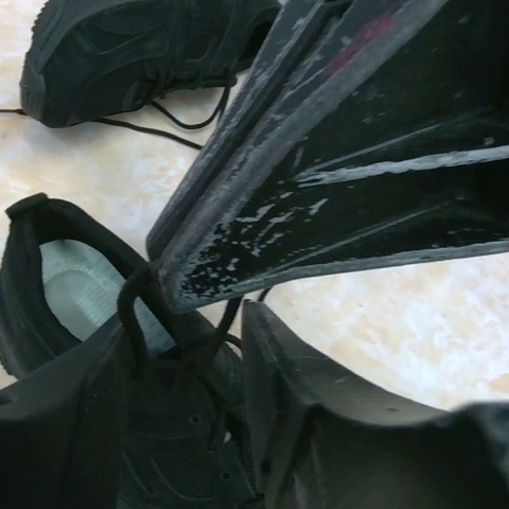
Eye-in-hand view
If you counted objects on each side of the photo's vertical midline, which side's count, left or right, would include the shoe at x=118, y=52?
left

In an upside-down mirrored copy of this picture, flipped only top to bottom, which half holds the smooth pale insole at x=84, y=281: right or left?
left

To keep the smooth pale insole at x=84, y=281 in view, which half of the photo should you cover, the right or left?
right

